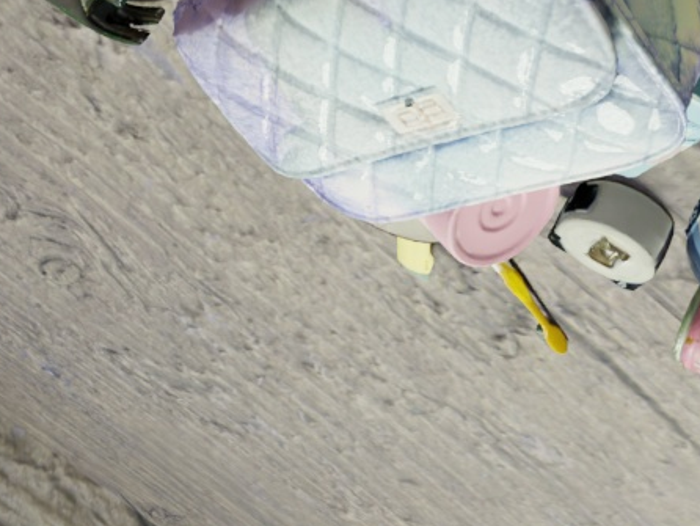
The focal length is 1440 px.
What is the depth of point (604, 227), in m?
0.835
